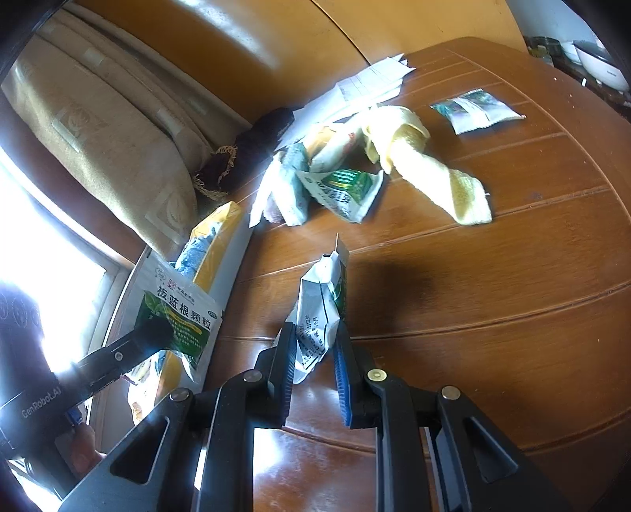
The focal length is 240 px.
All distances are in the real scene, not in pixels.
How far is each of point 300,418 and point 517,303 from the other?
0.139 meters

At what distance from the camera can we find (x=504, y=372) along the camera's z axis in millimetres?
76

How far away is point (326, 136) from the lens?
0.247 m

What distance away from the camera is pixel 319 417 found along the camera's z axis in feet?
0.402

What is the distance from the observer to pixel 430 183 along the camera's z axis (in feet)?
0.443

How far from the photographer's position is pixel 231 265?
10.38 inches

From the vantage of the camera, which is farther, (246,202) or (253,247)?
(246,202)

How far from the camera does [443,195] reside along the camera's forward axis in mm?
128

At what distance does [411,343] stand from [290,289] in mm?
111

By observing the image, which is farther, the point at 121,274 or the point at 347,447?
the point at 121,274

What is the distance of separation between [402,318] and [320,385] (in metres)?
0.063

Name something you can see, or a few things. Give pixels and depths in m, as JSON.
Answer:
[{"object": "crumpled white sachet", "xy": [322, 303], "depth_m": 0.121}]

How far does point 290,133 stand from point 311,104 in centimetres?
12.7

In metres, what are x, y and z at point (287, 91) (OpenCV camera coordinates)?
(-0.074, -0.472, 0.535)

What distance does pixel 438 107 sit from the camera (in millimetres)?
178

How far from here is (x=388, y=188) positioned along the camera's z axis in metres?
0.186

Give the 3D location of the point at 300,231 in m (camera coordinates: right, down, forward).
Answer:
(-0.013, -0.032, 0.233)

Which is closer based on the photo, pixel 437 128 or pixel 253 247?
pixel 437 128
